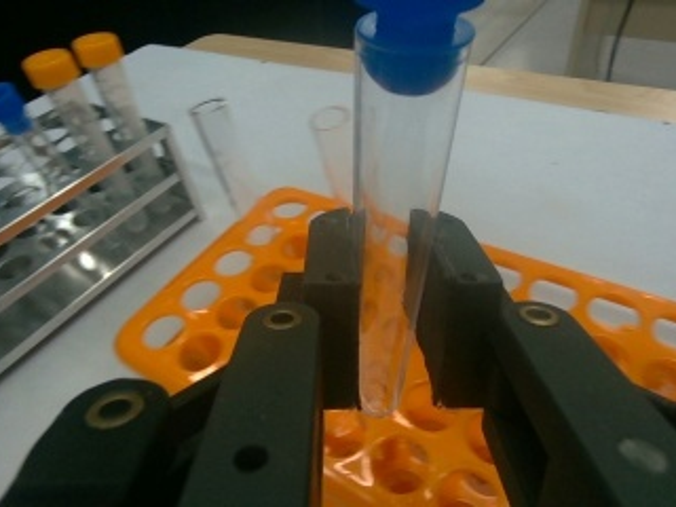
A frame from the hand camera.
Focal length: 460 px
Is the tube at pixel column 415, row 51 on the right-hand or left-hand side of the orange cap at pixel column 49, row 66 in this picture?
right

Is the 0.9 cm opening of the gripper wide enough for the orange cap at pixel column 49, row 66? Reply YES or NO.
NO

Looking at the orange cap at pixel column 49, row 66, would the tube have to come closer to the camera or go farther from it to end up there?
farther

